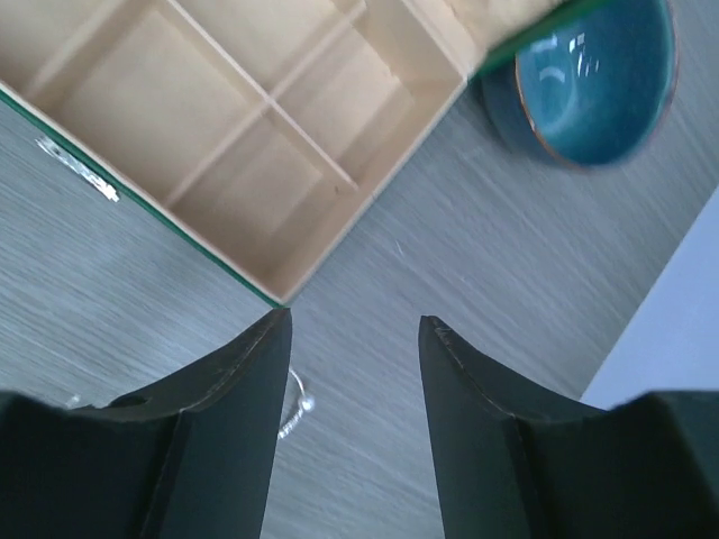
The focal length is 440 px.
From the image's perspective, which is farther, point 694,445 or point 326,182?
point 326,182

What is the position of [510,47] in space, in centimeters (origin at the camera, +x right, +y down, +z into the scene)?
(8.0, -11.8, 23.2)

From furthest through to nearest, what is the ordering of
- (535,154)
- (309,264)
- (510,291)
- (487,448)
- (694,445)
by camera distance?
(510,291) → (535,154) → (309,264) → (487,448) → (694,445)

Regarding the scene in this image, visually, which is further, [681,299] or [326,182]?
[681,299]

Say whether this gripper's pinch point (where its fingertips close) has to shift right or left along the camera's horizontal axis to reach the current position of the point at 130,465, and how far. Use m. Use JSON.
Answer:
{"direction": "left", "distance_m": 0.025}

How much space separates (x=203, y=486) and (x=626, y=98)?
1.196 feet

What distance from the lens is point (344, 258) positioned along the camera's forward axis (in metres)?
0.30

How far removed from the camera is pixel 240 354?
101 millimetres

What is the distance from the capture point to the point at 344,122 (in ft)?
0.93

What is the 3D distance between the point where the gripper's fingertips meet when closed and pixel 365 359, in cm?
17.6

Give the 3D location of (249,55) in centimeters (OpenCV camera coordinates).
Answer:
(-6.5, -12.5, 25.6)

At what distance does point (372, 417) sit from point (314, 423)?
0.04 metres

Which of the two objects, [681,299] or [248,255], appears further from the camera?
[681,299]

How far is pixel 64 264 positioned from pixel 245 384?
0.682ft

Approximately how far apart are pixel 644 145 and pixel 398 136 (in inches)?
6.78

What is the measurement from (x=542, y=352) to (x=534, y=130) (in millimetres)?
202

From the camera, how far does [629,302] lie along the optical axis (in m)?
0.41

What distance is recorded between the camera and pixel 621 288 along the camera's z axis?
0.41 meters

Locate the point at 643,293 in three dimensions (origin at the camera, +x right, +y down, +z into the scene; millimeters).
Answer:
(270, 24, 417)

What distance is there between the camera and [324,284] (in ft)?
0.98

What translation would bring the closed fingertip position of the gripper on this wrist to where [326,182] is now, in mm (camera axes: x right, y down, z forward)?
(-20, -74, 135)

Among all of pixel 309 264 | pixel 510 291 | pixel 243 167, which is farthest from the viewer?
pixel 510 291

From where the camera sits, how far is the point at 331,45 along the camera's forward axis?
27.2 cm

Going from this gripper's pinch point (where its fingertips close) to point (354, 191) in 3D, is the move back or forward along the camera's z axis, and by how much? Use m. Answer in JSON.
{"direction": "forward", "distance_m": 0.114}

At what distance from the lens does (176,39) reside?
242 millimetres

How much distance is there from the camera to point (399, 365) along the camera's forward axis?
1.083 ft

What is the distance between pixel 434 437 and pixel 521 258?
10.60 inches
